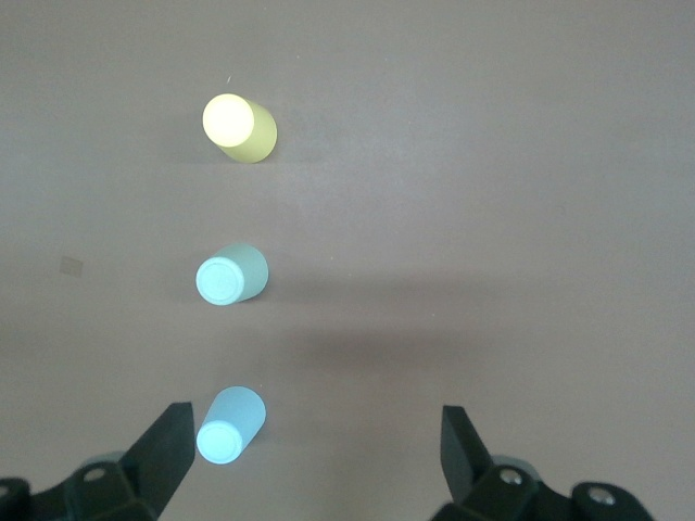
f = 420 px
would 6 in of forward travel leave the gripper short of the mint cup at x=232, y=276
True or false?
True
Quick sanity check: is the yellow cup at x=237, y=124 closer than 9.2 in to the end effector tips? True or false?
False
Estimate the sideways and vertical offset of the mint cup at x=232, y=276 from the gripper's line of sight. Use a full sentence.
The sideways and vertical offset from the gripper's axis to the mint cup at x=232, y=276 is 4.7 in to the left and 0.3 in up.
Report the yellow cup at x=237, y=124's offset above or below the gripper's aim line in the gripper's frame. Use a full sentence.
In the gripper's frame, the vertical correction needed to align with the yellow cup at x=237, y=124 is 6.9 in up.
